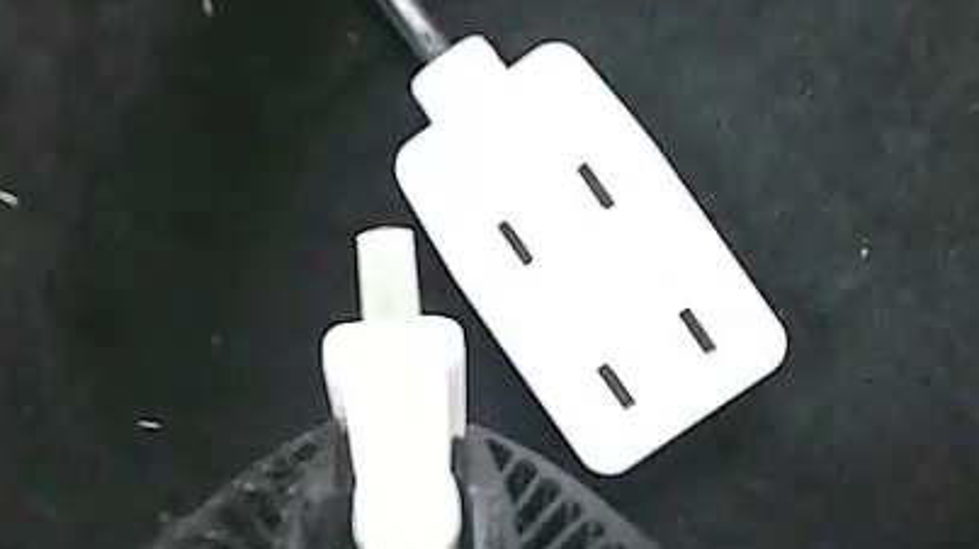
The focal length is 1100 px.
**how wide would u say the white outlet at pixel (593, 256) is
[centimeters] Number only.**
3.2

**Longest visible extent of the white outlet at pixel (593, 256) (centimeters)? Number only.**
5.9

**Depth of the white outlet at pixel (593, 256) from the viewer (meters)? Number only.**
0.144

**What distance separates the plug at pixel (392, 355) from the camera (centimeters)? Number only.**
12.8

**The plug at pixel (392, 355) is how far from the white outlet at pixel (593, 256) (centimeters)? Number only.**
3.2

